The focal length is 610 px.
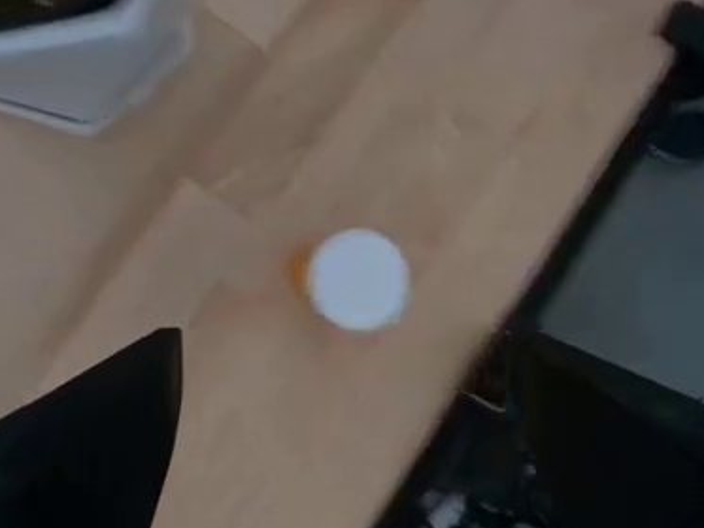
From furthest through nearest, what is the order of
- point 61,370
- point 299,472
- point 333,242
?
1. point 299,472
2. point 61,370
3. point 333,242

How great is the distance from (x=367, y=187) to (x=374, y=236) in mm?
74

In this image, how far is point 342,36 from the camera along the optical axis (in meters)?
0.340

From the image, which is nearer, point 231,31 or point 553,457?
point 553,457

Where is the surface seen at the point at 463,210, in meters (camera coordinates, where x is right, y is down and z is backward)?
(0.064, -0.032, -0.364)

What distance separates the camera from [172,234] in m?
0.317

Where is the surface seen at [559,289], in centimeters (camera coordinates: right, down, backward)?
(12.4, 1.5, -38.0)

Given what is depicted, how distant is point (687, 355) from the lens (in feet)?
4.752

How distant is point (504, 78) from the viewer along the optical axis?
0.368 meters

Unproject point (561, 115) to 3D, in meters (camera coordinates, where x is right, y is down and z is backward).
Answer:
(0.126, -0.090, -0.379)

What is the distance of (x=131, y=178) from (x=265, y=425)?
15.2 centimetres

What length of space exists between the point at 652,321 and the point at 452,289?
122.3 cm

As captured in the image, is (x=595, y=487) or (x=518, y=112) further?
(x=518, y=112)

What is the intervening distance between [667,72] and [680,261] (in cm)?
117.5

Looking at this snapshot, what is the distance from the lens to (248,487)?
0.333 metres

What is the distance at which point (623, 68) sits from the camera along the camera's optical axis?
0.391m

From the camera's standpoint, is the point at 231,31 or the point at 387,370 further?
the point at 387,370

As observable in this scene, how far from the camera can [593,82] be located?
0.385 m

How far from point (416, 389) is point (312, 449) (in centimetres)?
6.9

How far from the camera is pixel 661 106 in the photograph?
0.399 metres

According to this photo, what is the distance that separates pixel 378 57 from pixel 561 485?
11.60 inches

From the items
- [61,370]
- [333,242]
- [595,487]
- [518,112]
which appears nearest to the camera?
[595,487]

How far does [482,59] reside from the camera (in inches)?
14.33
